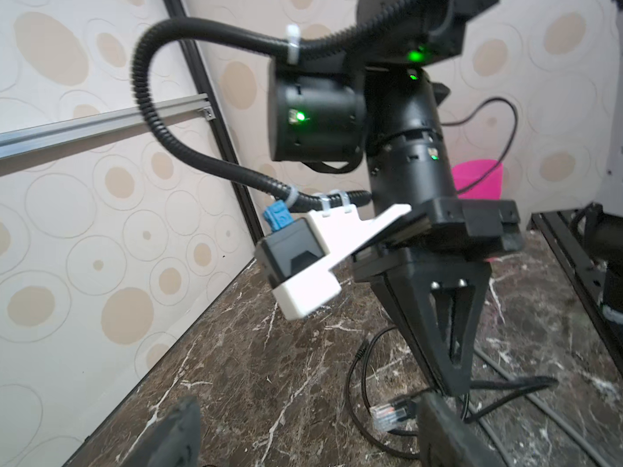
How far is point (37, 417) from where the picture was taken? 44.8 cm
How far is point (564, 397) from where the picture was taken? 32.6 cm
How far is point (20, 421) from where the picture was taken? 43.0 cm
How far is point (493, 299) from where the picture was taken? 47.8 cm
